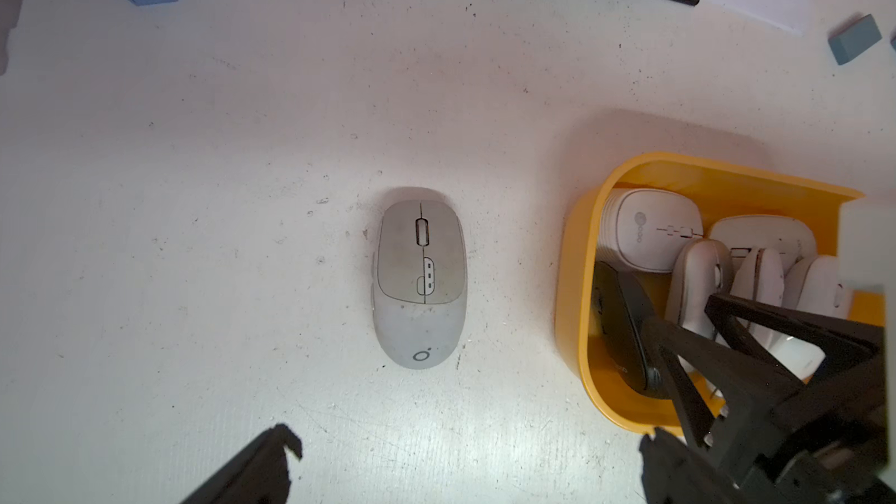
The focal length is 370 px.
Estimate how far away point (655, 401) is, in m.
0.248
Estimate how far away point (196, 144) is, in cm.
24.5
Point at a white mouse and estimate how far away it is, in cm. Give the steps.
Pixel: (420, 253)
Edges: (372, 284), (466, 284)
Span in pixels = 466 - 372 = 94 px
Real span ≈ 6.0 cm
Depth = focal length × real span / span in pixels = 370 × 6.0 / 94 = 23.6 cm
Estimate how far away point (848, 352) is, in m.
0.178
